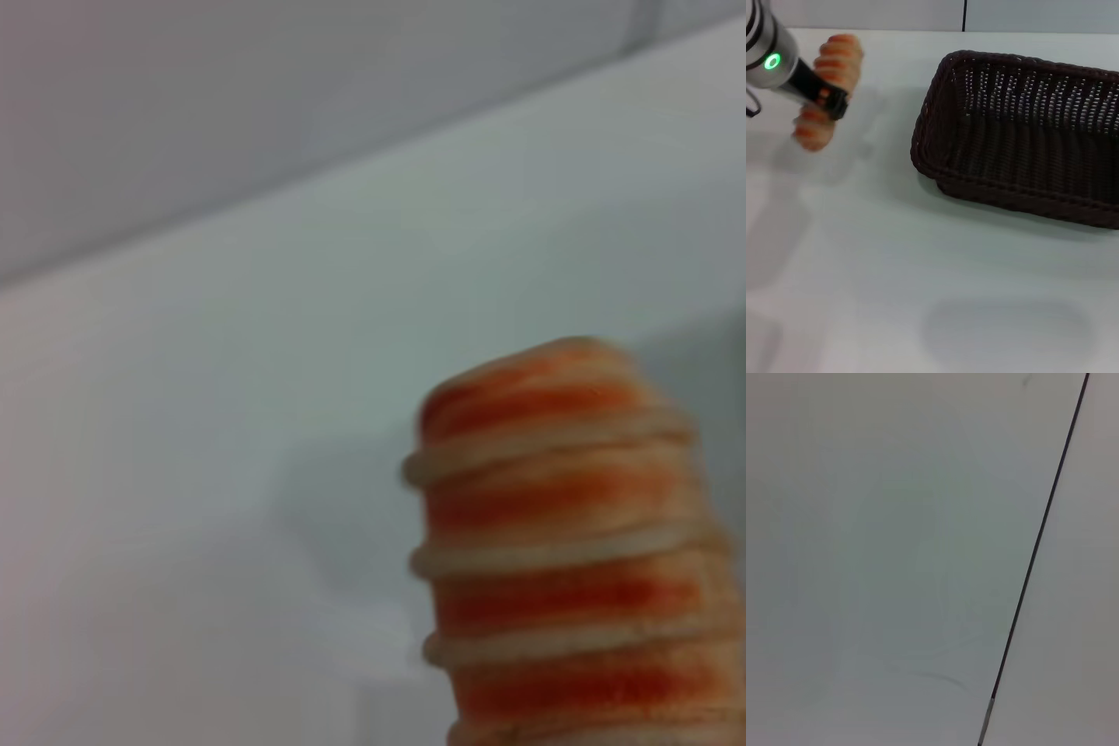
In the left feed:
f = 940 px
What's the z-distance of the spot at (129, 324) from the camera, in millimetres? About 362 mm.
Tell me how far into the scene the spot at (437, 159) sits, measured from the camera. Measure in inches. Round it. I'd estimate 15 in.
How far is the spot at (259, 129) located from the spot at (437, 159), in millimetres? About 74 mm apart.
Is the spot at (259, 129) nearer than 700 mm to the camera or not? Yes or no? yes
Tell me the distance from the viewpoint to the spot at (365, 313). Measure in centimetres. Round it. The camera is 35 cm from the spot at (365, 313).
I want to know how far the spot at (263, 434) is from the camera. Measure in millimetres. I'd say 333 mm.
